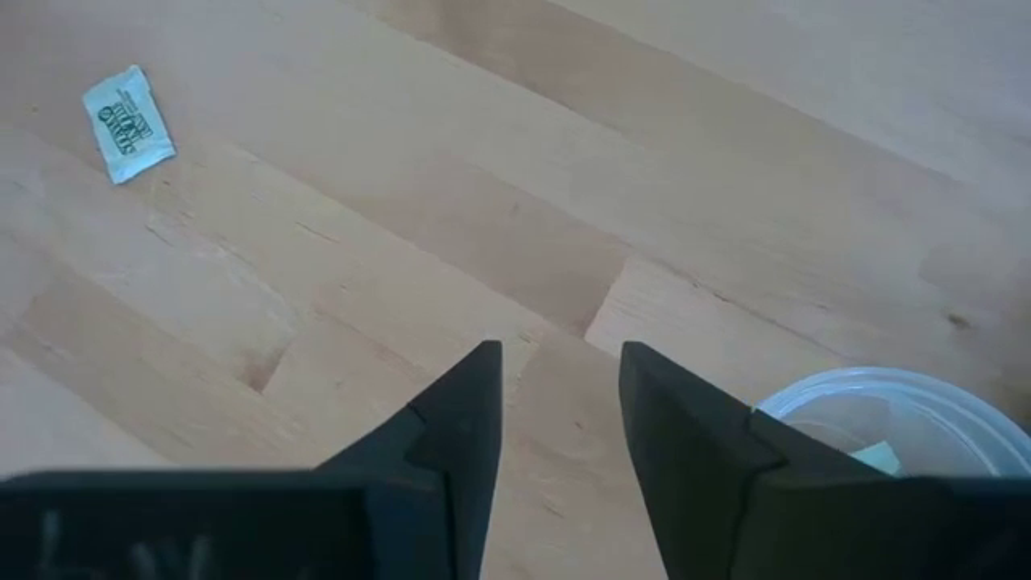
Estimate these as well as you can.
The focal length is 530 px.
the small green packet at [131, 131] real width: 3.5cm
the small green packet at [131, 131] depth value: 27.2cm
